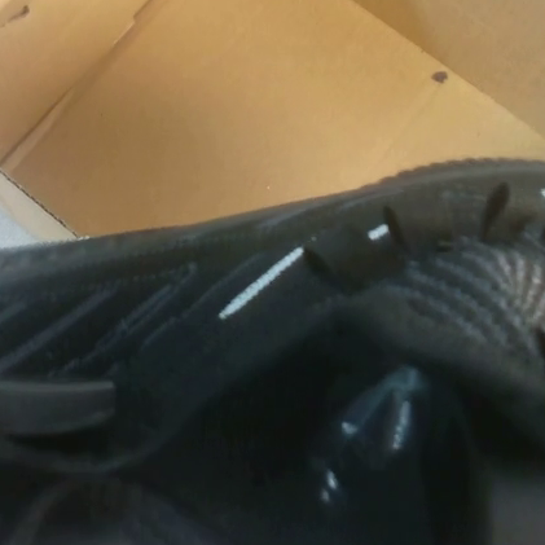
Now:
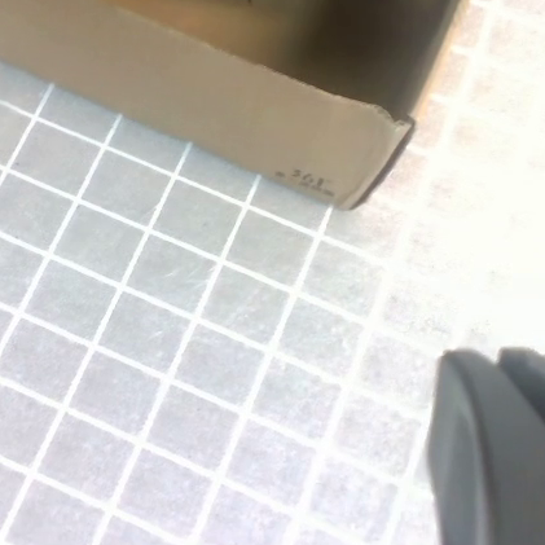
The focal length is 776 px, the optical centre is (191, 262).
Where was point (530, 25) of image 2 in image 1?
out of view
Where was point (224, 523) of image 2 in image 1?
out of view
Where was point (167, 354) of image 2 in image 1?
out of view
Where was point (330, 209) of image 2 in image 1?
out of view
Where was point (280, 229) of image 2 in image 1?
out of view
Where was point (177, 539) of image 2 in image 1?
out of view
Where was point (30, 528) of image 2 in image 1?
out of view
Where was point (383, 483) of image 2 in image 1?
out of view
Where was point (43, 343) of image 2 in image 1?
out of view
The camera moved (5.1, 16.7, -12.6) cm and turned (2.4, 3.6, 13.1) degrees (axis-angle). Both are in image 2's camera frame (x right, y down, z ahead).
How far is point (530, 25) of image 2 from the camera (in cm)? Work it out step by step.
In image 1: out of view, so can't triangulate
Depth by eye ≈ 51.9 cm
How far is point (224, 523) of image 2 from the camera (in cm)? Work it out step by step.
In image 1: out of view, so can't triangulate
Depth by eye ≈ 42.9 cm
